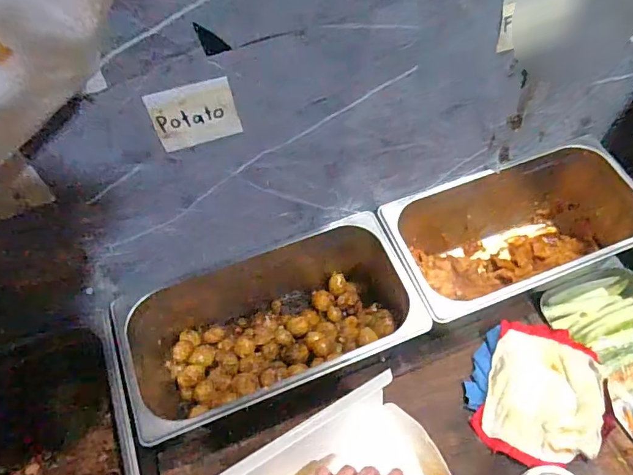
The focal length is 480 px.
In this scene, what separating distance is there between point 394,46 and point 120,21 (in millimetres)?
220

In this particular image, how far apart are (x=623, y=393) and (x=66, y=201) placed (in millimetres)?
627

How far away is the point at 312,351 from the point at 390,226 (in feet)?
0.60

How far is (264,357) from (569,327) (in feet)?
1.31

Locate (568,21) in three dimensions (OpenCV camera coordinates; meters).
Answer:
(0.258, -0.218, 0.484)

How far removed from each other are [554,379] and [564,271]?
131 mm

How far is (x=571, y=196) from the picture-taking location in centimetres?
66.3

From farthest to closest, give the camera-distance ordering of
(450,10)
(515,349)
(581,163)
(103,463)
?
(581,163)
(515,349)
(103,463)
(450,10)

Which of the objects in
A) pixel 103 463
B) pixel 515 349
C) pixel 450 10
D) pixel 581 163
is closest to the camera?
pixel 450 10

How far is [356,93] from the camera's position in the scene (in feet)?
1.52

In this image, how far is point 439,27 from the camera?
43.6 centimetres

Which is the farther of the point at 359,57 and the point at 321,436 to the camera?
the point at 321,436

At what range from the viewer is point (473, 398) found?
537 mm

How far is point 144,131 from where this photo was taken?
16.57 inches

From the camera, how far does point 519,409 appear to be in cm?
52.1

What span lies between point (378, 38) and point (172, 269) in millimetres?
336

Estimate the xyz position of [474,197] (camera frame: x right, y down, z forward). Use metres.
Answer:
(0.224, -0.055, 0.662)

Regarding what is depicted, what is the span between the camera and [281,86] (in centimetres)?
43.4

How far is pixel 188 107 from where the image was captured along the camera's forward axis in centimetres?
41.8

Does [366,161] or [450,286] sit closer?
[366,161]

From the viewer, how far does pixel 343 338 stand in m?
0.59

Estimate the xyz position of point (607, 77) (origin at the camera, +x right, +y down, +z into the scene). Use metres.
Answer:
(0.357, -0.194, 0.569)

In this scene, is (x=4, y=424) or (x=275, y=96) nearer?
(x=275, y=96)
